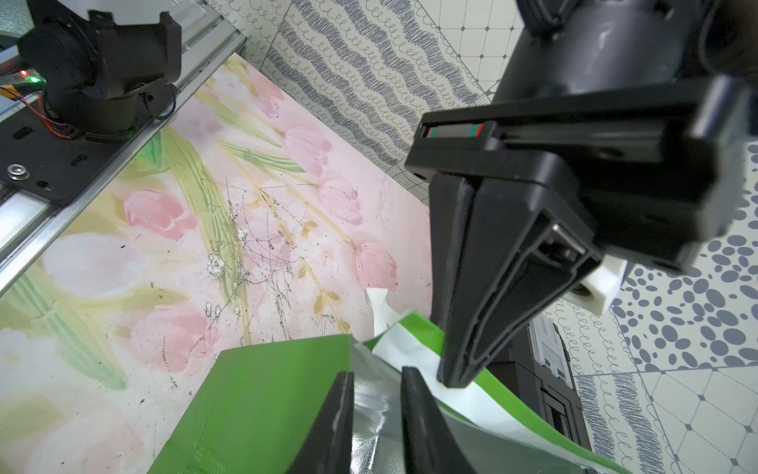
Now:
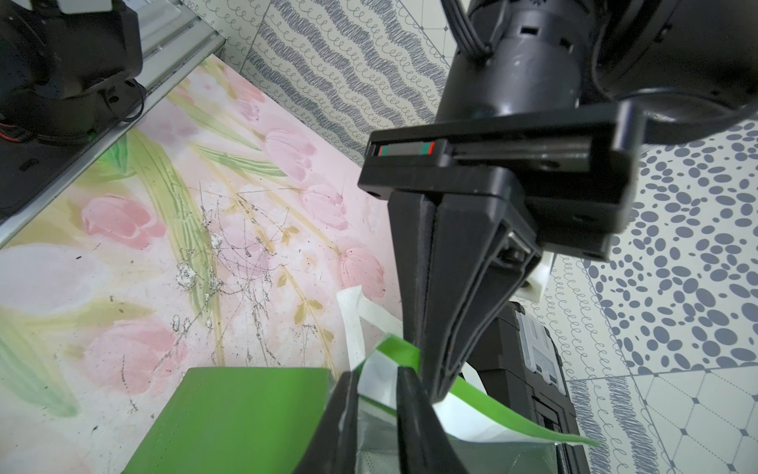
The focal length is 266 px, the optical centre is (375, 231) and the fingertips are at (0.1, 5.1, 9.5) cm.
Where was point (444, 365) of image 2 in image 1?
[468, 352]
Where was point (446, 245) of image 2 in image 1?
[481, 231]
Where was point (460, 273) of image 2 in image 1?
[492, 261]
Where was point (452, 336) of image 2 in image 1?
[479, 325]
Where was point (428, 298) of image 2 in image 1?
[457, 283]
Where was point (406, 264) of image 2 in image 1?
[440, 247]
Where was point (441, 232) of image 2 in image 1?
[476, 218]
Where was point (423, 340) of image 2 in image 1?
[449, 324]
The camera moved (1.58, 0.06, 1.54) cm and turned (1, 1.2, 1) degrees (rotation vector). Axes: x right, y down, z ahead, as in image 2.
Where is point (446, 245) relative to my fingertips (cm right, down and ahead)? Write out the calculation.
Same point in image 1: (481, 231)
Lens distortion: small
Without the rotation = (481, 231) rotated by (-1, -1.2, -1) degrees = (475, 234)
Disparity in x = 475 - 446 = 29 px
Pixels from centre = 475 - 375 = 100 px
Depth = (focal length * move right - pixels from centre * move ahead) / disparity = (266 * 1.58 - 100 * 1.54) / 29 = (420.28 - 154) / 29 = 266.28 / 29 = 9.2 cm
Right of the camera = (x - centre x) * depth / focal length = (446 - 375) * 9.2 / 266 = 2.5 cm
Down from the camera = (y - centre y) * depth / focal length = (245 - 231) * 9.2 / 266 = 0.5 cm
From the fingertips = (right, down, depth) - fingertips = (2.5, 0.5, 9.2) - (0.1, 5.1, 9.5) = (2.4, -4.6, -0.3) cm
Would closing now pinch that exact spot? no
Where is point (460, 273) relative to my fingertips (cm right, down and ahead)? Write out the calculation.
Same point in image 1: (492, 261)
Lens distortion: small
Without the rotation = (492, 261) rotated by (-1, -1.2, -1) degrees = (486, 263)
Disparity in x = 486 - 460 = 26 px
Pixels from centre = 486 - 375 = 111 px
Depth = (focal length * move right - pixels from centre * move ahead) / disparity = (266 * 1.58 - 111 * 1.54) / 26 = (420.28 - 170.94) / 26 = 249.34 / 26 = 9.6 cm
Right of the camera = (x - centre x) * depth / focal length = (460 - 375) * 9.6 / 266 = 3.1 cm
Down from the camera = (y - centre y) * depth / focal length = (273 - 231) * 9.6 / 266 = 1.5 cm
From the fingertips = (right, down, depth) - fingertips = (3.1, 1.5, 9.6) - (0.1, 5.1, 9.5) = (3.0, -3.6, 0.1) cm
Would closing now pinch that exact spot? no
